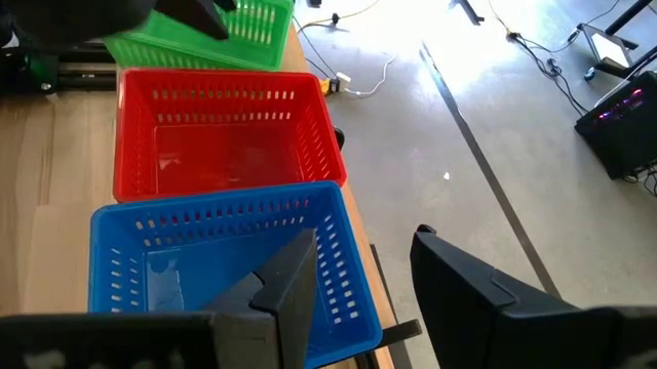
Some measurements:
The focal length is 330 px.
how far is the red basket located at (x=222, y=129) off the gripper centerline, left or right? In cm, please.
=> left: 12.6 cm
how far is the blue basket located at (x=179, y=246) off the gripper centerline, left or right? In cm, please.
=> left: 13.2 cm
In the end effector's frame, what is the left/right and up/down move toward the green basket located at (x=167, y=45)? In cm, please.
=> left: 16.1 cm, up: 6.9 cm
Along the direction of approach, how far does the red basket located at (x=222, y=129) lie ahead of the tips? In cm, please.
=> 23.5 cm
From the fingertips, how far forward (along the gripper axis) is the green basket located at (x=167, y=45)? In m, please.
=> 0.222 m
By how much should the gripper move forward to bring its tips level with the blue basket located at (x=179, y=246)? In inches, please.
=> 5.0 in
